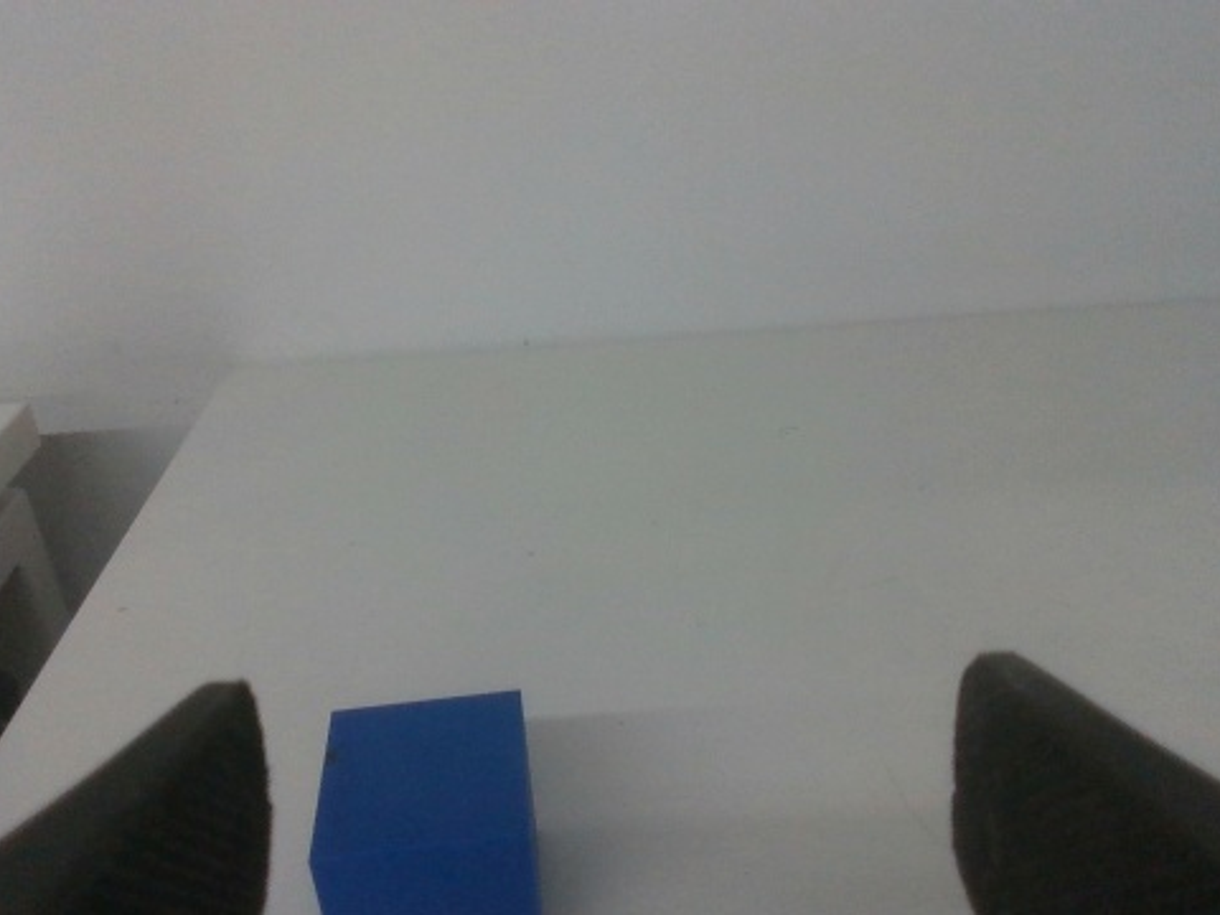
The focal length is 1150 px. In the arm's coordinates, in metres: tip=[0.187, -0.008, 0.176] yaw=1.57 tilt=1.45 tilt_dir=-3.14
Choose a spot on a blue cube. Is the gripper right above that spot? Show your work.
Blue cube: at (425, 801)
Going straight down, the gripper lands: below the picture
Gap right in the picture ~ -0.048 m
Gap up in the picture ~ 0.117 m
Picture right, in the arm's axes = (cos(yaw), sin(yaw)) = (cos(1.57), sin(1.57)) = (0.001, 1.000)
Picture up, in the arm's axes = (-sin(yaw), cos(yaw)) = (-1.000, 0.001)
Move = gap right * picture right + gap up * picture up = -0.048 * (0.001, 1.000) + 0.117 * (-1.000, 0.001) = (-0.117, -0.048) m
Goal = tip + move = (0.187, -0.008) + (-0.117, -0.048) = (0.070, -0.056) m
Length of the move = sqrt((-0.117)**2 + (-0.048)**2) = 0.126 m
Lined up (within 0.02 m)? 0.126 >= 0.02, so no
